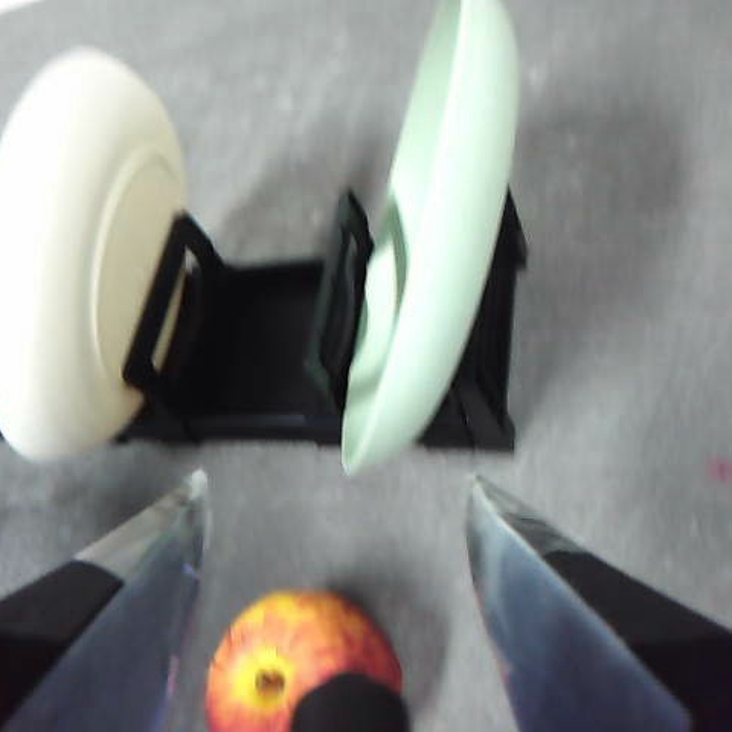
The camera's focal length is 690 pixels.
Operator: Please report the up or down distance, in the wrist camera image, between the gripper's pointing line and the apple at column 296, row 664. (Unit: cm)
Robot: 12.0 down
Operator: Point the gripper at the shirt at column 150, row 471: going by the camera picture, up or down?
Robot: Not in view
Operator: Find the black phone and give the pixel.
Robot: Not in frame
